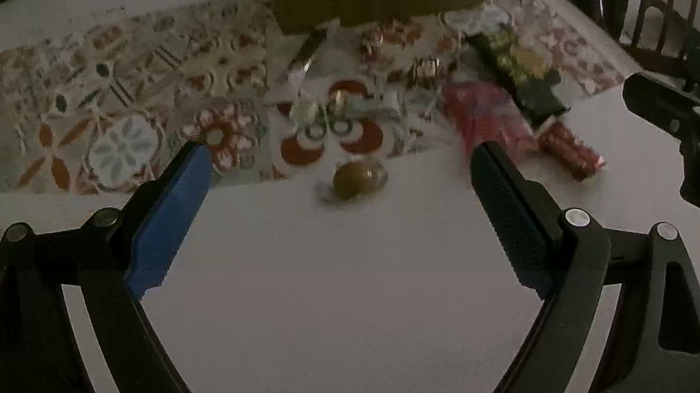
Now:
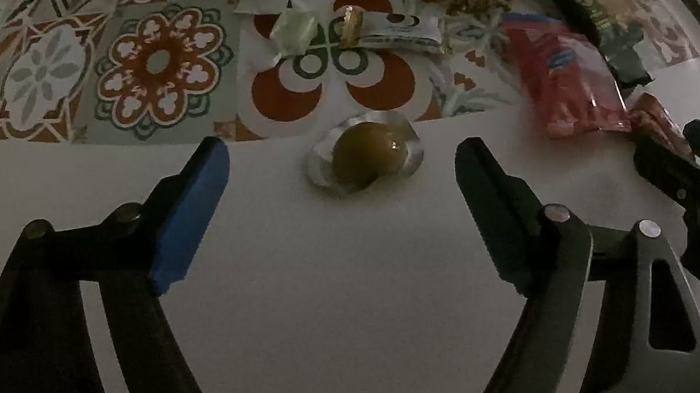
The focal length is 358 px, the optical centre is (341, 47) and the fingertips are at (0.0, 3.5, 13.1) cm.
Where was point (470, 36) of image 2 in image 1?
[421, 101]
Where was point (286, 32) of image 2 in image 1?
[299, 112]
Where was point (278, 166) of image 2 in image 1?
[299, 192]
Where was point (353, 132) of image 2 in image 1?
[344, 167]
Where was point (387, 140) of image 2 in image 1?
[365, 170]
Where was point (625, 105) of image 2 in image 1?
[534, 132]
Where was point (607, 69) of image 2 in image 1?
[518, 111]
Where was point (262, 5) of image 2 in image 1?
[281, 96]
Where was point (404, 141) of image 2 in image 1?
[376, 170]
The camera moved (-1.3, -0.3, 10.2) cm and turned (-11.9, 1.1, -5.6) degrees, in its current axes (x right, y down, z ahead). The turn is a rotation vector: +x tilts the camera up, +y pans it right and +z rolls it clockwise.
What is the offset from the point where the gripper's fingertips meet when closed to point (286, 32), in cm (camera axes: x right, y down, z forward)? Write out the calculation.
Same point in image 1: (299, 112)
Lens distortion: small
With the camera's turn undone = (299, 112) rotated by (11.9, -1.1, 5.6) degrees = (290, 32)
Disparity in x = 290 - 286 = 4 px, too small to triangulate
Depth ≈ 17.6 cm
Right of the camera = (x - centre x) · depth / focal length = (286 - 341) · 17.6 / 358 = -2.7 cm
Down from the camera = (y - centre y) · depth / focal length = (32 - 47) · 17.6 / 358 = -0.7 cm
Offset = (right, down, depth) - fingertips = (-2.7, -0.7, 17.6) - (0.0, 3.5, 13.1) = (-2.7, -4.2, 4.5) cm
Between the fingers? no
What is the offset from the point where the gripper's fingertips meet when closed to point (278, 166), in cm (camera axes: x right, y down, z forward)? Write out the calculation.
Same point in image 1: (299, 192)
Lens distortion: too large to triangulate
Depth ≈ 13.9 cm
Right of the camera ≈ -2.6 cm
Down from the camera ≈ 4.9 cm
Offset = (right, down, depth) - fingertips = (-2.6, 4.9, 13.9) - (0.0, 3.5, 13.1) = (-2.6, 1.4, 0.8) cm
Between the fingers? maybe
